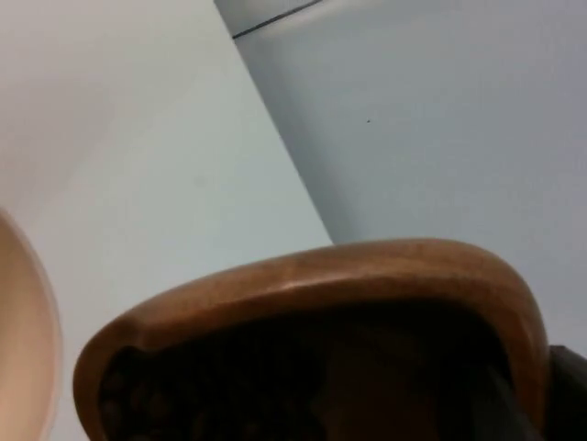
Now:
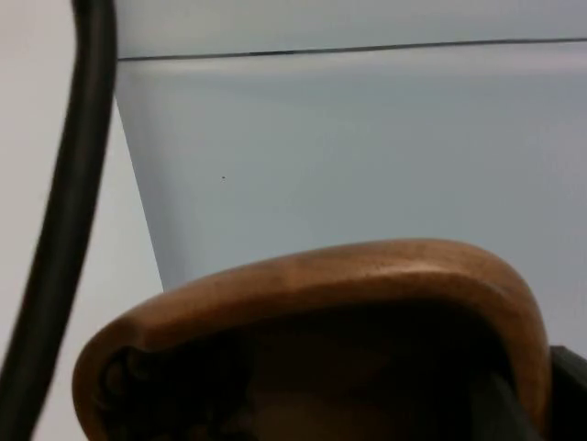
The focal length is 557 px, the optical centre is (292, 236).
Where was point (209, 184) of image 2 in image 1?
[355, 131]
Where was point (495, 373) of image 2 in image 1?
on the gripper
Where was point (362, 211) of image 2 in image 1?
[531, 115]
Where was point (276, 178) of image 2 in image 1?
[422, 105]
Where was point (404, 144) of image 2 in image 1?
[564, 19]
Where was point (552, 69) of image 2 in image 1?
out of view
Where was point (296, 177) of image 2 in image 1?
[444, 97]
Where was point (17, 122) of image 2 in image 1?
[160, 117]
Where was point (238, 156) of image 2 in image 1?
[376, 93]
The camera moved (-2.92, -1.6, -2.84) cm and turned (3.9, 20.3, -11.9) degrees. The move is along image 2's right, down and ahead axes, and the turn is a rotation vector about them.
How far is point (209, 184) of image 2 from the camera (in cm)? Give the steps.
Match in image 1: (355, 131)
Lens distortion: small
Corrected for the turn = (355, 131) rotated by (-3.9, -20.3, 11.9) degrees = (173, 163)
Disparity in x = 173 − 209 = -36 px
Pixels from centre = 173 − 292 = -119 px
Depth = (focal length × move right − pixels from centre × move ahead) / disparity = (557 × (-2.92) − (-119) × (-2.84)) / (-36) = (-1626.44 − 337.96) / (-36) = -1964.4 / (-36) = 54.6 cm
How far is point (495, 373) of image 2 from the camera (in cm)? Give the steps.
Match in image 1: it moves with the camera, so can't triangulate
Estimated depth ≈ 10.3 cm
